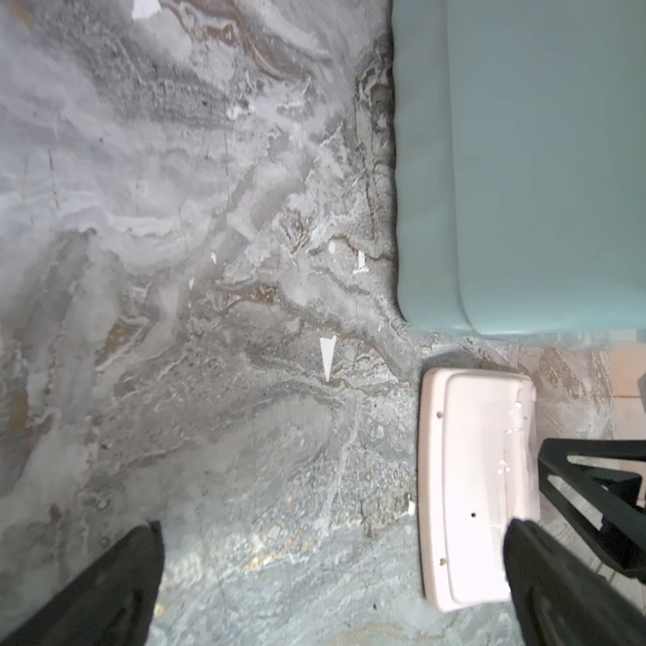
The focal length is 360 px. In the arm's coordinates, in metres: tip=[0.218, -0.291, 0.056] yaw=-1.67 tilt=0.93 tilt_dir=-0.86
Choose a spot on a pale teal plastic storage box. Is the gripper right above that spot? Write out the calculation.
Pale teal plastic storage box: pixel (627, 144)
Where the gripper would land: (247, 498)
Offset right in the picture ≈ 0.063 m
Offset up in the picture ≈ 0.104 m
Picture right, in the arm's axes = (cos(yaw), sin(yaw)) = (cos(-1.67), sin(-1.67)) = (-0.099, -0.995)
Picture up, in the arm's axes = (-sin(yaw), cos(yaw)) = (0.995, -0.099)
Move = offset right · picture right + offset up · picture up = 0.063 · (-0.099, -0.995) + 0.104 · (0.995, -0.099) = (0.097, -0.073) m
Goal = tip + move = (0.218, -0.291) + (0.097, -0.073) = (0.315, -0.364) m
Distance to move = √(0.097² + (-0.073)²) = 0.121 m
Lined up (within 0.02 m)? 0.121 ≥ 0.02, so no
